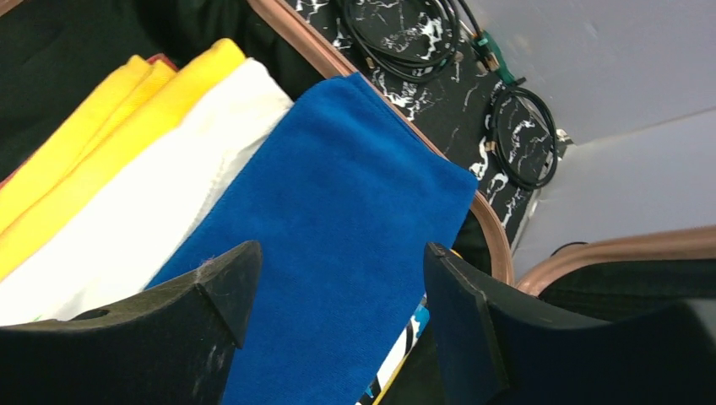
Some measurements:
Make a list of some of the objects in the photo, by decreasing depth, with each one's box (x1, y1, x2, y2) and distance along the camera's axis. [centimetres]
1. coiled black cable: [488, 85, 558, 191]; 49.3 cm
2. coiled black cable: [336, 0, 481, 84]; 44.0 cm
3. blue cloth: [150, 74, 477, 405]; 24.5 cm
4. yellow cloth: [0, 40, 245, 279]; 22.2 cm
5. yellow cloth: [0, 56, 151, 233]; 21.6 cm
6. white cloth: [0, 59, 292, 325]; 19.6 cm

